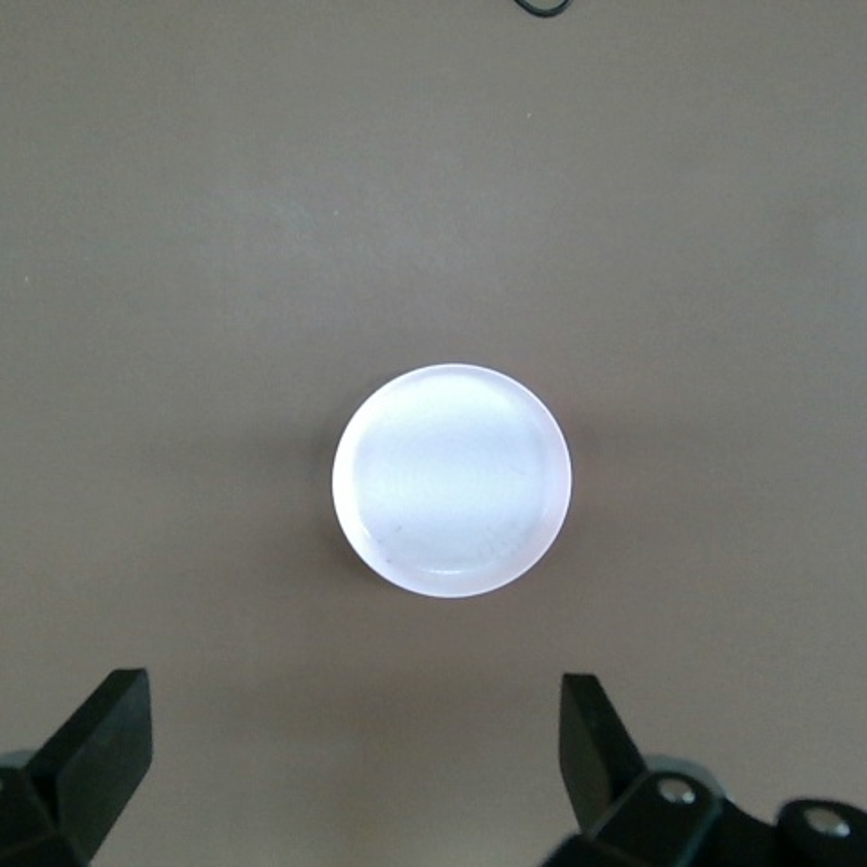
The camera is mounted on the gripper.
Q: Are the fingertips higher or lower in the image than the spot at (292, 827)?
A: higher
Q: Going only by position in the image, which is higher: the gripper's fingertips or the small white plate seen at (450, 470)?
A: the small white plate seen at (450, 470)
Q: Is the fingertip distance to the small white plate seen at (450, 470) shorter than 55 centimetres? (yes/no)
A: yes
